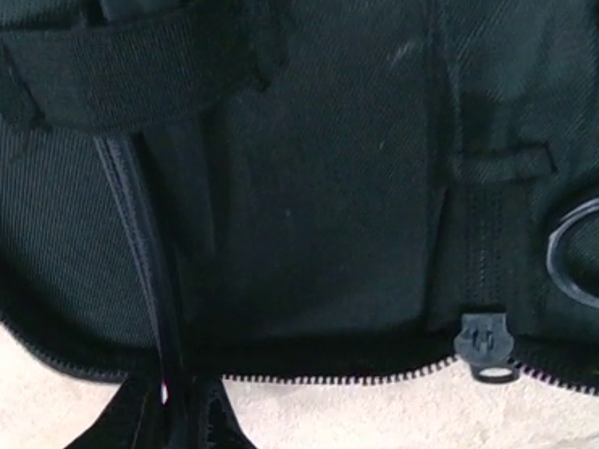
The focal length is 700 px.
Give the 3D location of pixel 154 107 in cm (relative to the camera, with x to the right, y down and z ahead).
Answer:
(-2.2, -1.7, 10.1)

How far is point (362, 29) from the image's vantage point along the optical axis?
0.336 feet

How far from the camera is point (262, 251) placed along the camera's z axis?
13.1 centimetres

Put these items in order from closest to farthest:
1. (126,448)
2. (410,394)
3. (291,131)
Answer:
1. (126,448)
2. (291,131)
3. (410,394)

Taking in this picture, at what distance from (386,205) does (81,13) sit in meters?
0.06

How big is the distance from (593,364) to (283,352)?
0.203ft

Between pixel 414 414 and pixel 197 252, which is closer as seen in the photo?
pixel 197 252

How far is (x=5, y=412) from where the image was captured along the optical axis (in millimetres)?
188

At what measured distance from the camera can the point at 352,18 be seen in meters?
0.10

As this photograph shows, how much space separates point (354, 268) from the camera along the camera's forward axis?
0.14 metres

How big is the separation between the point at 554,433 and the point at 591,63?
0.11m

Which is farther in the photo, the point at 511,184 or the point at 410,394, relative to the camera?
the point at 410,394

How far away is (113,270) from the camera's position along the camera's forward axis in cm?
13.4

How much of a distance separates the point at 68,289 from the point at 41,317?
1.2 centimetres

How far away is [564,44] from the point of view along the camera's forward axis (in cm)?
10.4

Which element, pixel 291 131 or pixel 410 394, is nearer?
pixel 291 131

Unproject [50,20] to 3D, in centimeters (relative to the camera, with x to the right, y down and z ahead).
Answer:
(-3.7, -3.0, 10.0)

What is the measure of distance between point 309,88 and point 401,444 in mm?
117

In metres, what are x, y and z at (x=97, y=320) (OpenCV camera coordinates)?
(-0.044, 0.021, 0.145)

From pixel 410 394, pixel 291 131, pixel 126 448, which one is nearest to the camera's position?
pixel 126 448

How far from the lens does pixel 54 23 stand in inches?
3.94

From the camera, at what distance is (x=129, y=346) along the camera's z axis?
150 millimetres

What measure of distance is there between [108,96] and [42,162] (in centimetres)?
2.4
